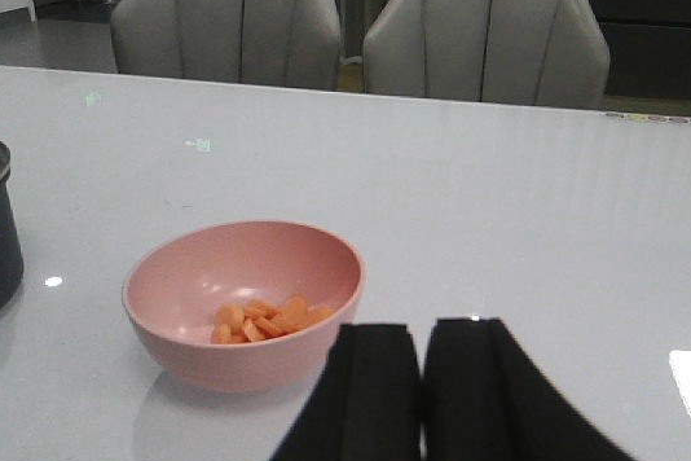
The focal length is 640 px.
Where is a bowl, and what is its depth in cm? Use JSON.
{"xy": [271, 260], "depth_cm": 42.6}
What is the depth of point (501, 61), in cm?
129.9
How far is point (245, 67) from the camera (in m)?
1.41
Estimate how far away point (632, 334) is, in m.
0.43
